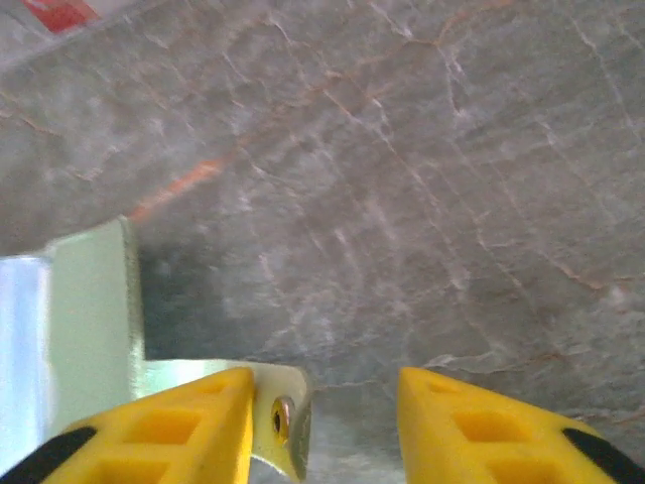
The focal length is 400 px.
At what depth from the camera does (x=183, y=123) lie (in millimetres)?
146

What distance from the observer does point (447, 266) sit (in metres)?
0.106

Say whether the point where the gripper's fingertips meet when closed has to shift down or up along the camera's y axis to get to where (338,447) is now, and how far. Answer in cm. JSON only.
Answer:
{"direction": "down", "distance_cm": 2.5}

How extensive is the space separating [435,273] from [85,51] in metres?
0.176

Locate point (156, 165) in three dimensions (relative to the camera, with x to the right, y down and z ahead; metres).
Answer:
(-0.064, -0.028, 0.149)

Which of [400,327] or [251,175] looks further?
[251,175]

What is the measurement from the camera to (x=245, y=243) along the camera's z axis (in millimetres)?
131

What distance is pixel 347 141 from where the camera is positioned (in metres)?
0.121

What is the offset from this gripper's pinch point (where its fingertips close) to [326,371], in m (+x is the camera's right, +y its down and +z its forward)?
(-0.001, 0.004, 0.023)

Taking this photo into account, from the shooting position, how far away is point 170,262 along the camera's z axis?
14.1 cm

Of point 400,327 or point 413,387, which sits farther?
point 400,327

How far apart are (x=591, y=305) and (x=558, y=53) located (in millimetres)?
64

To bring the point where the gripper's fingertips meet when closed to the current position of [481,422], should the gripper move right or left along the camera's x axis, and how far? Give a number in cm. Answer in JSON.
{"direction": "right", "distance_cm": 2.8}

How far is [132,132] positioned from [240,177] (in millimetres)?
57

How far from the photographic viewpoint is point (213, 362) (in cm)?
12.3

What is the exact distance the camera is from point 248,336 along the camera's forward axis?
127 mm

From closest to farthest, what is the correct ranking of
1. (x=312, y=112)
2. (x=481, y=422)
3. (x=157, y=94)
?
(x=481, y=422), (x=312, y=112), (x=157, y=94)

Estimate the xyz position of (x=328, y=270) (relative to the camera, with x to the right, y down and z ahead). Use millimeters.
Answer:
(0, 10, 119)

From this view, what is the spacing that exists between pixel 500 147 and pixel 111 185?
0.142 meters

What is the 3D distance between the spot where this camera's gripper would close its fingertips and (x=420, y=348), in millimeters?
29

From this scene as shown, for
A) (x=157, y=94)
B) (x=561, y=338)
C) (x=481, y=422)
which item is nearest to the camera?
(x=481, y=422)

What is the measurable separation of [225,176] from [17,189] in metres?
0.115

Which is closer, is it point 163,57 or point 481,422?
point 481,422

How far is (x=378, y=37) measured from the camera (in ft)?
0.395

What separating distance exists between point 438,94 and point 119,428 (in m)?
0.109

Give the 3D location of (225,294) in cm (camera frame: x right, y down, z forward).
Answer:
(-3.4, 1.9, 13.2)

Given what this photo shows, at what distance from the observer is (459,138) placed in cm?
10.8
